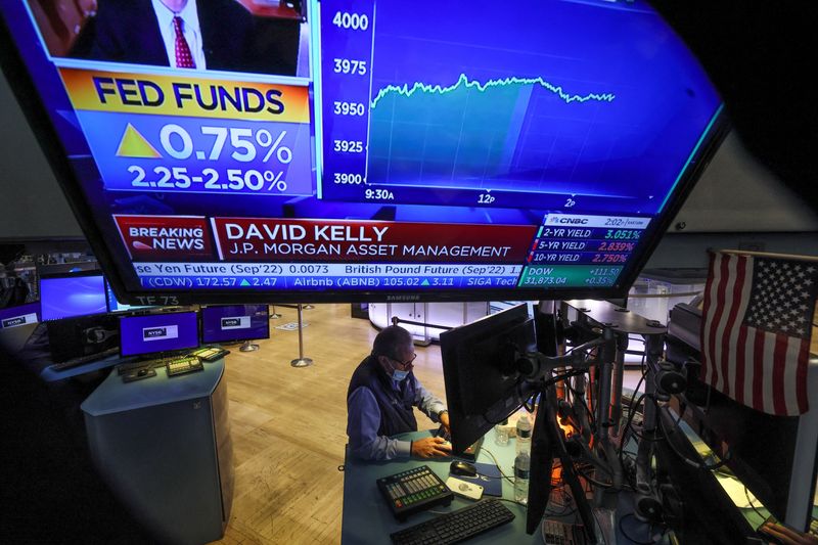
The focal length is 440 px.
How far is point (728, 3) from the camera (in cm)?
56.5
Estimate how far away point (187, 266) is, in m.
0.88
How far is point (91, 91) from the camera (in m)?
0.71
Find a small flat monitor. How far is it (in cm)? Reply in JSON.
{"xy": [485, 371], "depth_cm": 111.3}
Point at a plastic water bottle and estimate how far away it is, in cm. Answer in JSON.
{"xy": [521, 477], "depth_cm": 138.2}
